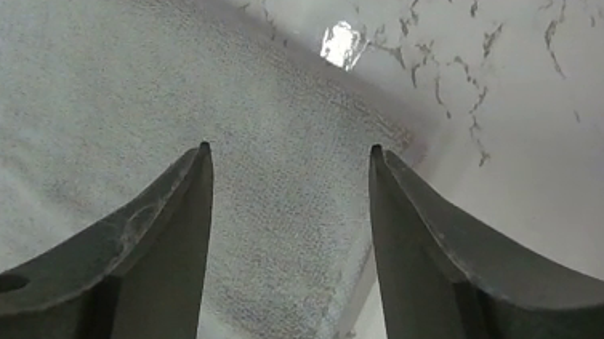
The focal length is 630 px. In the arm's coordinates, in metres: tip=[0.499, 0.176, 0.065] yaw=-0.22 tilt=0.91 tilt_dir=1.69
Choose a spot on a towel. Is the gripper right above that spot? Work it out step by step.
Towel: pixel (34, 74)
Going straight down, the gripper lands at: (352, 143)
Gap right in the image ≈ -0.135 m
Gap up in the image ≈ 0.021 m
Image right, in the arm's axes = (cos(yaw), sin(yaw)) = (cos(-0.22), sin(-0.22)) = (0.976, -0.218)
Image up, in the arm's axes = (-sin(yaw), cos(yaw)) = (0.218, 0.976)
Move = gap right × image right + gap up × image up = -0.135 × (0.976, -0.218) + 0.021 × (0.218, 0.976) = (-0.127, 0.050) m
Target = tip + move = (0.499, 0.176) + (-0.127, 0.050) = (0.372, 0.226) m
Length of the move = √((-0.127)² + 0.050²) = 0.136 m
Lined up (within 0.02 m)? 0.136 ≥ 0.02, so no
